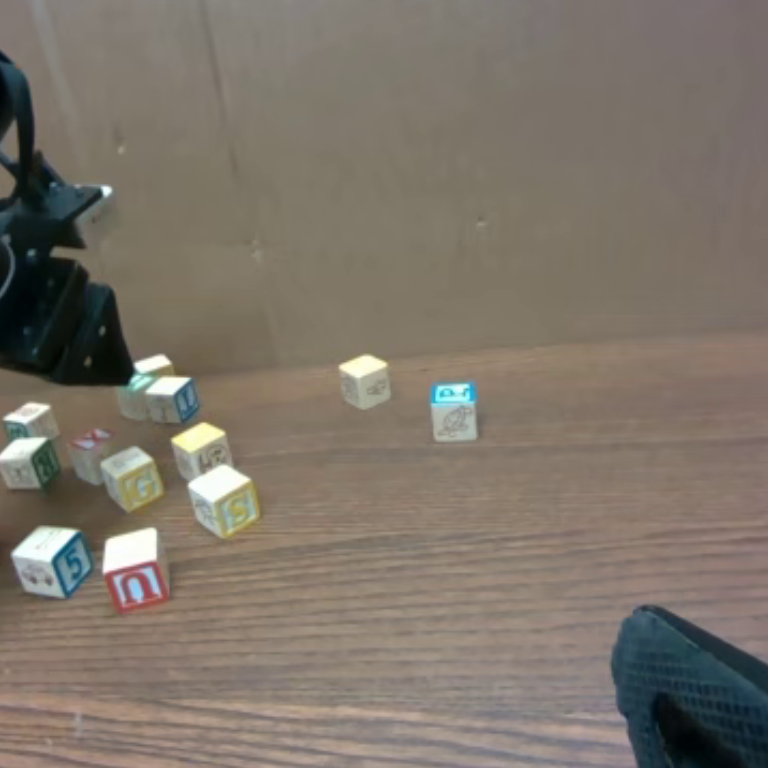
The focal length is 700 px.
Sliding the blue-faced cube at pixel column 453, row 395 straight sideways in the image until it meets the cream cube at pixel column 226, row 500, which direction would it travel: left or right?
Answer: Left.
Suppose the blue-faced cube at pixel column 453, row 395 was accidentally set down in the cream cube at pixel column 226, row 500's spot. To return it, should it go right or left in this view?
Answer: Right.
